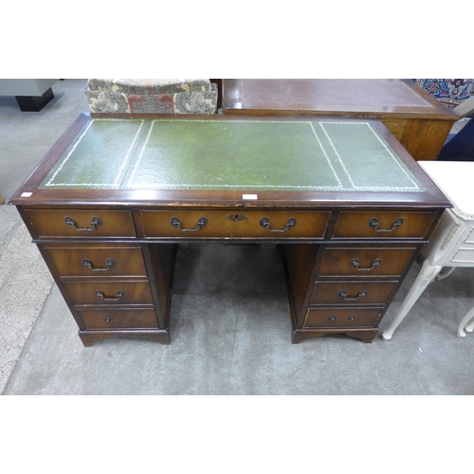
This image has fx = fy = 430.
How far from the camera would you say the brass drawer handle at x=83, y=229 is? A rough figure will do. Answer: 4 feet
